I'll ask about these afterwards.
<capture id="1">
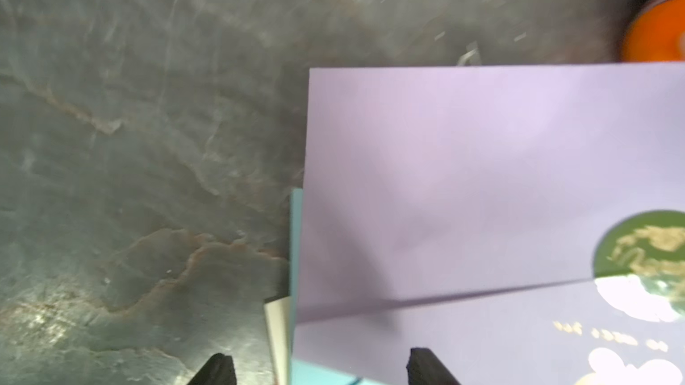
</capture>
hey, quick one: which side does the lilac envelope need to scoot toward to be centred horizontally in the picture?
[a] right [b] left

[b]

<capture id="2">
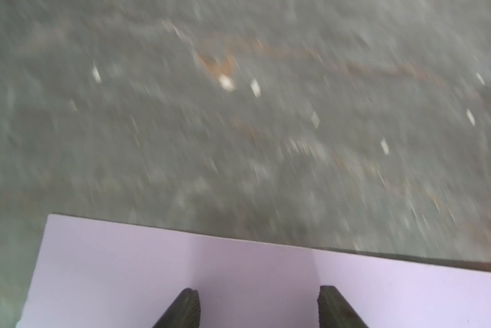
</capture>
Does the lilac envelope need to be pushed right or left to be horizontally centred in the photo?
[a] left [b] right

[b]

